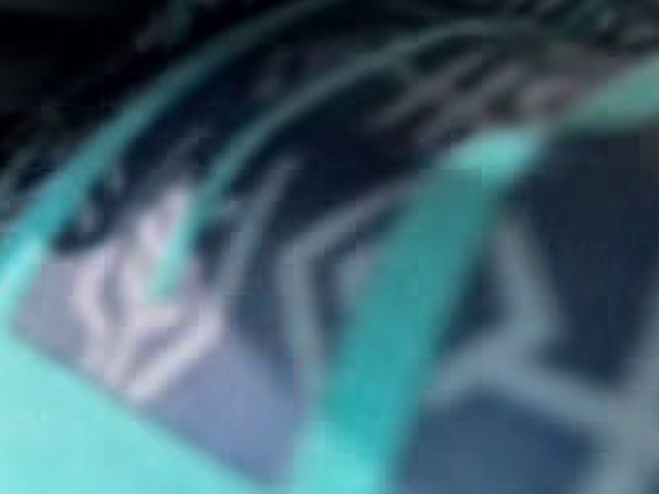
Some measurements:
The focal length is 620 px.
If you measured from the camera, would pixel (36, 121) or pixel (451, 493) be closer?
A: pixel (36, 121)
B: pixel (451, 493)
B: pixel (451, 493)
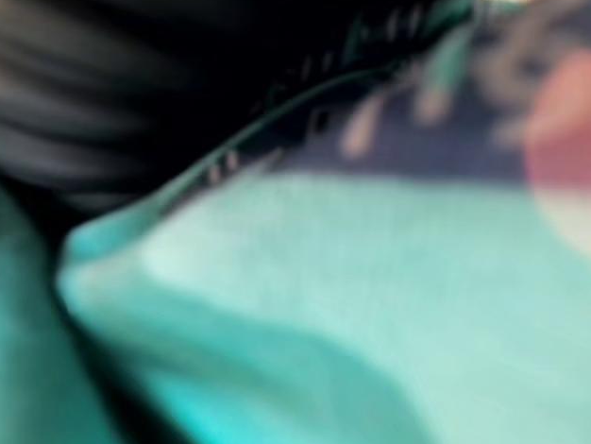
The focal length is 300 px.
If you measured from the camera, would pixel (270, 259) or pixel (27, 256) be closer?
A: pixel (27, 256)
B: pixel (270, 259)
B: pixel (270, 259)
